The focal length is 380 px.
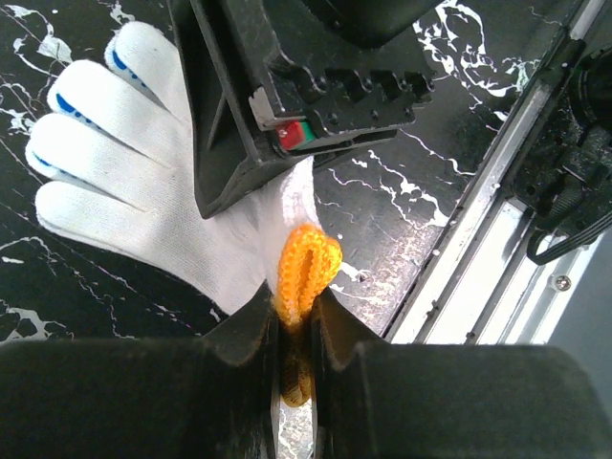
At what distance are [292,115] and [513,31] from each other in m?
0.249

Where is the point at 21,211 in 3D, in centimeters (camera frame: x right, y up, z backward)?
(-15.5, 1.2, -20.7)

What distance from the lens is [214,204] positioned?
0.511ft

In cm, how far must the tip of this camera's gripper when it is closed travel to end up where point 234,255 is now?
7.2

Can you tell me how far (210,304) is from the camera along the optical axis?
216 millimetres

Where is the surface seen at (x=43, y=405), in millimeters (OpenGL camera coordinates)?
(-21, -14, -31)

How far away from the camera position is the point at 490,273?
0.240m

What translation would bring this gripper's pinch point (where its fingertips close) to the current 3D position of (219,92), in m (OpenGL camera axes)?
(-0.027, 0.068, 0.017)

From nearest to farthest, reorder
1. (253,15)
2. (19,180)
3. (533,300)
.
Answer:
(253,15)
(19,180)
(533,300)

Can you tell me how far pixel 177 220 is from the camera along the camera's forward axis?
20.9 cm

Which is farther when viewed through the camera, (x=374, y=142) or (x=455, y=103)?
(x=455, y=103)

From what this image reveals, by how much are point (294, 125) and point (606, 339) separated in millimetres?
268

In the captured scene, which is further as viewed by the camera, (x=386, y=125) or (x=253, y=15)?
(x=386, y=125)

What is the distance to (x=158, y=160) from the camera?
0.211 m

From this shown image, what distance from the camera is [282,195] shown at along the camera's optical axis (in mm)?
121

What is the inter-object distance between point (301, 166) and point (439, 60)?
0.180 meters

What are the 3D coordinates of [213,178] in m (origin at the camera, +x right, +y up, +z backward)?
(-0.034, 0.022, -0.152)

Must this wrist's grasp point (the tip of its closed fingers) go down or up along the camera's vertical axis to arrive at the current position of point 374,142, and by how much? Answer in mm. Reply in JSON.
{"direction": "up", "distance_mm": 51}

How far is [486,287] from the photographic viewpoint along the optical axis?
0.239 metres

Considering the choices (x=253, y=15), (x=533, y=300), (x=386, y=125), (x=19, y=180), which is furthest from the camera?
(x=533, y=300)

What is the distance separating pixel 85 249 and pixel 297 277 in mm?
158

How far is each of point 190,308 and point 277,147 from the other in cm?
14.0

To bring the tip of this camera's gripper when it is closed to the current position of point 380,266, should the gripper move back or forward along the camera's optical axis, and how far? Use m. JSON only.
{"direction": "forward", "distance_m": 0.081}

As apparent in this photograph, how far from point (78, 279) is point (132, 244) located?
0.037 m

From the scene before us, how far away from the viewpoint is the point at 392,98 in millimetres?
118

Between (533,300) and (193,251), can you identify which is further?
(533,300)

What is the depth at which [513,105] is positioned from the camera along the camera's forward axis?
0.252m
